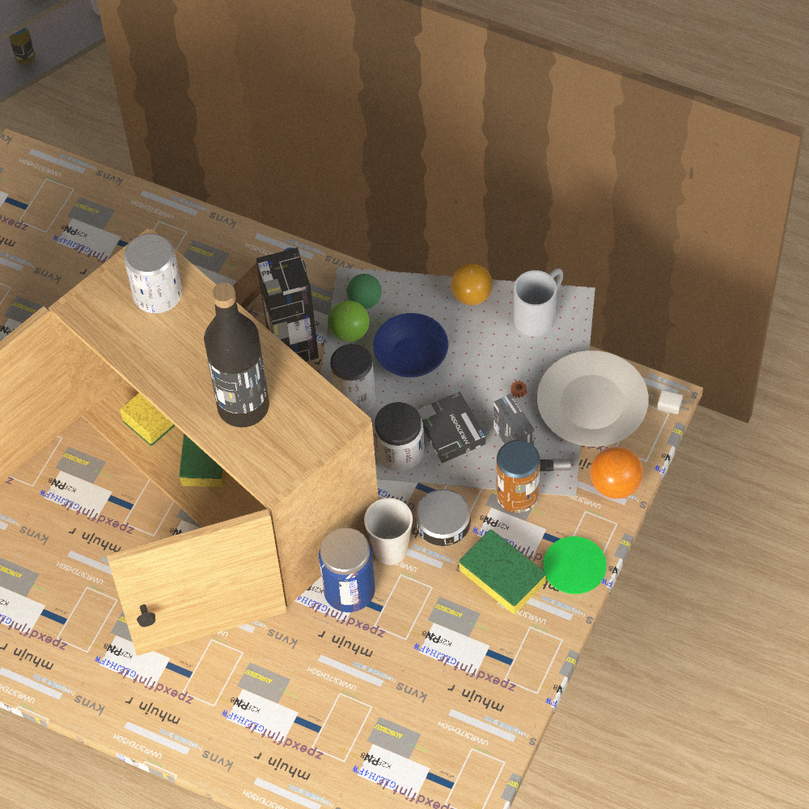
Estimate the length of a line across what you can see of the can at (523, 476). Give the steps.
Physical size ~ 6.4 cm
Opposite edges: (497, 476), (539, 476)
Size in pixels = 539 - 497 = 42 px
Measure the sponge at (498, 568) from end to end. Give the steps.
Physical size ~ 11.9 cm
Opposite edges: (472, 547), (532, 595)
Size in pixels = sqrt((532 - 472)**2 + (595 - 547)**2) = 77 px
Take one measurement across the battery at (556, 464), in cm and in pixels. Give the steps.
Physical size ~ 4.9 cm
Opposite edges: (539, 465), (571, 464)
Size in pixels = sqrt((571 - 539)**2 + (465 - 464)**2) = 32 px
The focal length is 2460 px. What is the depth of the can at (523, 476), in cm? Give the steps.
Distance = focal length * physical size / size in pixels = 2460 * 6.4 / 42 = 374.9 cm
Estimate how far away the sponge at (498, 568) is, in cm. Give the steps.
Distance = focal length * physical size / size in pixels = 2460 * 11.9 / 77 = 380.2 cm
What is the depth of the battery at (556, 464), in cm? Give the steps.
Distance = focal length * physical size / size in pixels = 2460 * 4.9 / 32 = 376.7 cm
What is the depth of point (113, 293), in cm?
365.8
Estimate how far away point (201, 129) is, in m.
4.610
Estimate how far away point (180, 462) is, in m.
3.823
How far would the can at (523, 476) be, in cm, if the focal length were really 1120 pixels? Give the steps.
Distance = focal length * physical size / size in pixels = 1120 * 6.4 / 42 = 170.7 cm
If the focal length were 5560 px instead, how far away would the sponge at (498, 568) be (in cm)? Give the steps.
Distance = focal length * physical size / size in pixels = 5560 * 11.9 / 77 = 859.3 cm
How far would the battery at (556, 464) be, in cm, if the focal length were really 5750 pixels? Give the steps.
Distance = focal length * physical size / size in pixels = 5750 * 4.9 / 32 = 880.5 cm
